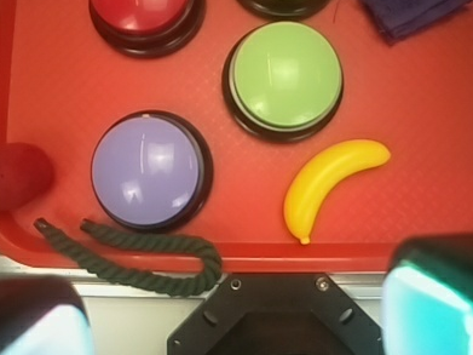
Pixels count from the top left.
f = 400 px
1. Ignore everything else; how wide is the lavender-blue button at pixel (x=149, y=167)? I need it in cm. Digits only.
7.4
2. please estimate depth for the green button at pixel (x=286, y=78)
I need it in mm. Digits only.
268
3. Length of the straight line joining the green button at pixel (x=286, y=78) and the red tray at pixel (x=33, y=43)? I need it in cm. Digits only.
19.5
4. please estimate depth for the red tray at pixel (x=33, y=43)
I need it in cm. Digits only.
29.9
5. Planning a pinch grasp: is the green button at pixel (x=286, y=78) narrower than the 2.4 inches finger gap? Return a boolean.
False
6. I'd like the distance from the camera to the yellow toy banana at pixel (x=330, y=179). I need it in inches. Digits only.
10.7
